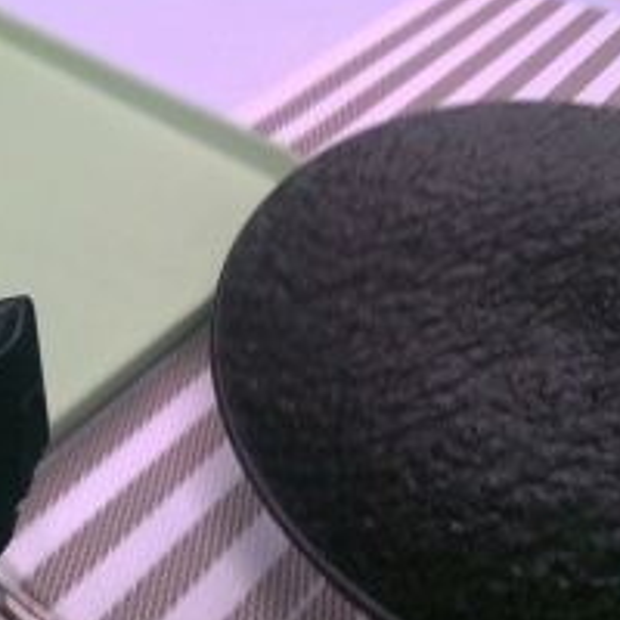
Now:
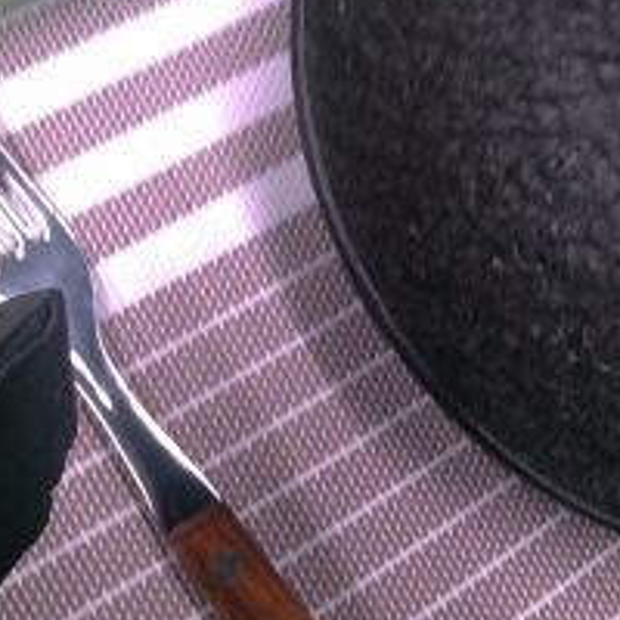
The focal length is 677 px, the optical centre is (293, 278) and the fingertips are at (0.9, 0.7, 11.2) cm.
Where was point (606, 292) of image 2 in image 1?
[566, 516]
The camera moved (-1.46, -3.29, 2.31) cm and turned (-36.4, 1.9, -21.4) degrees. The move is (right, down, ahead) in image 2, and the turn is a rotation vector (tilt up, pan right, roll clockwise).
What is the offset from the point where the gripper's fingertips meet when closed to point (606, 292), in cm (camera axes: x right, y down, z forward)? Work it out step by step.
Match in image 1: (566, 516)
Lens distortion: small
Corrected for the turn = (566, 516) rotated by (36.4, -1.9, 21.4) degrees = (506, 156)
Disparity in y = 156 - 292 = -136 px
Pixels from centre = 156 - 278 = -122 px
Depth = (focal length × move down - pixels from centre × move ahead) / disparity = (677 × (-3.29) - (-122) × 2.31) / (-136) = (-2227.33 - (-281.82)) / (-136) = -1945.51 / (-136) = 14.3 cm
Right of the camera = (x - centre x) × depth / focal length = (606 - 293) × 14.3 / 677 = 6.6 cm
Down from the camera = (y - centre y) × depth / focal length = (292 - 278) × 14.3 / 677 = 0.3 cm
Offset = (right, down, depth) - fingertips = (6.6, 0.3, 14.3) - (0.9, 0.7, 11.2) = (5.7, -0.4, 3.1) cm
Would the fingertips close on that exact spot? no
